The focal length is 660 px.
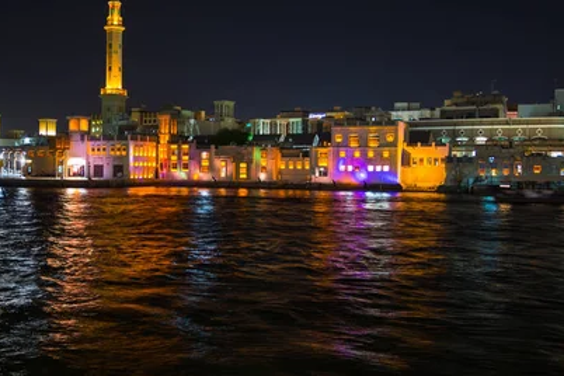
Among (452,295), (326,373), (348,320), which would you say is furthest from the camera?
(452,295)

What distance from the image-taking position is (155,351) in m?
9.99

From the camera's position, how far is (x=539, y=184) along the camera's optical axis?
71111mm

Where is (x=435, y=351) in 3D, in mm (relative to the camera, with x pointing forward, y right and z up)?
(10302, 2360, -2516)

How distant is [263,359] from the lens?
380 inches

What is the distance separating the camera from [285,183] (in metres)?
74.9

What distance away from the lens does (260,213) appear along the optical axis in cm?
3913

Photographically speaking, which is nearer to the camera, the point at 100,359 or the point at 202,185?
the point at 100,359

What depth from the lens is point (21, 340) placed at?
10448mm

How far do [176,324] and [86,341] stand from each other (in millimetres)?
1773

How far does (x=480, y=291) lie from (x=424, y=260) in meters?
5.13

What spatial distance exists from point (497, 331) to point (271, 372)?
4.64m

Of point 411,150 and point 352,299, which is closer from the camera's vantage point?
point 352,299

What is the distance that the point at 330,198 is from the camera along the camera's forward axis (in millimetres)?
57605

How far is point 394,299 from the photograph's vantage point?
1446 centimetres

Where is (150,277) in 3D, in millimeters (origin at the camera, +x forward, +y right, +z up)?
(16823, -3374, -2292)

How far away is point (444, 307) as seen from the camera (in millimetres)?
13641

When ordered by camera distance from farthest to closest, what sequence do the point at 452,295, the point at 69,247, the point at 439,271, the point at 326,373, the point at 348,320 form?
the point at 69,247 > the point at 439,271 > the point at 452,295 > the point at 348,320 > the point at 326,373

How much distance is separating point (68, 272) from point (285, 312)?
7183 mm

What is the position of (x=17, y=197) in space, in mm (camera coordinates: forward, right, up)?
(54578, -22310, -777)

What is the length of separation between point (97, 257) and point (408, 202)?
35524 millimetres

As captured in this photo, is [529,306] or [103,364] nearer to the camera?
[103,364]

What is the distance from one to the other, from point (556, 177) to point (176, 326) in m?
71.7
